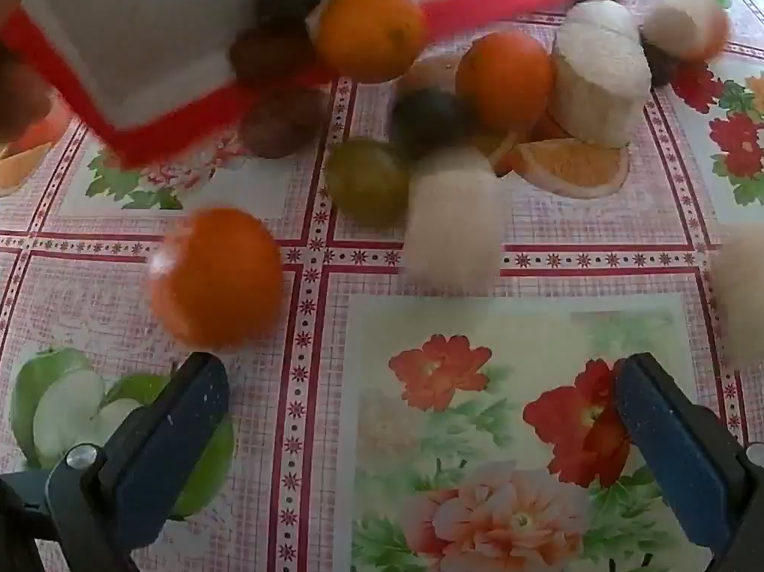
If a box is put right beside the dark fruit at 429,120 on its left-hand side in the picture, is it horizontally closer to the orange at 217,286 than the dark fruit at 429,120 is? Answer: Yes.
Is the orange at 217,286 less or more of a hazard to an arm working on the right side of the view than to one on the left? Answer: Less.
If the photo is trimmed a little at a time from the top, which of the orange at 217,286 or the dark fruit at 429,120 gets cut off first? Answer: The dark fruit.
